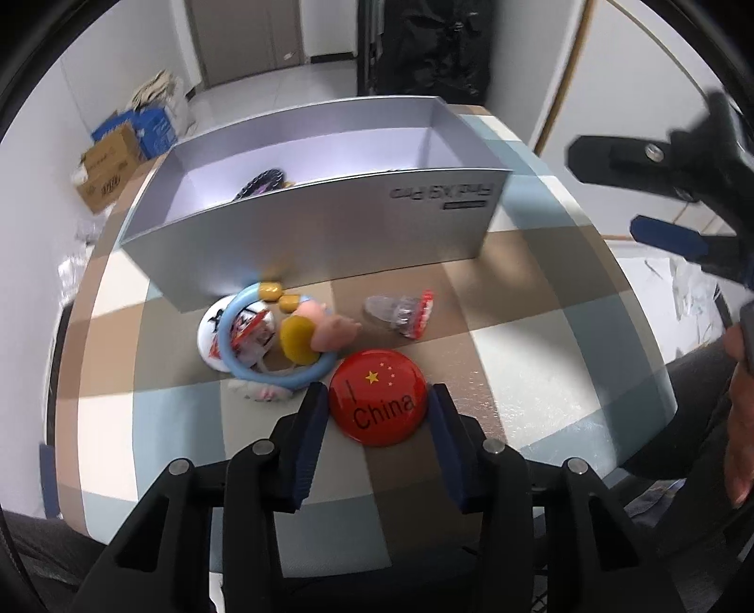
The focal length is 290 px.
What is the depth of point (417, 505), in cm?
10.3
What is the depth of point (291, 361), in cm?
13.2
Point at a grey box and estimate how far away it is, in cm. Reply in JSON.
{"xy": [396, 186], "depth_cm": 10.6}
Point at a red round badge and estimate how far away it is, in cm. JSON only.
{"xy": [378, 390], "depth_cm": 11.5}
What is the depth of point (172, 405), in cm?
11.8
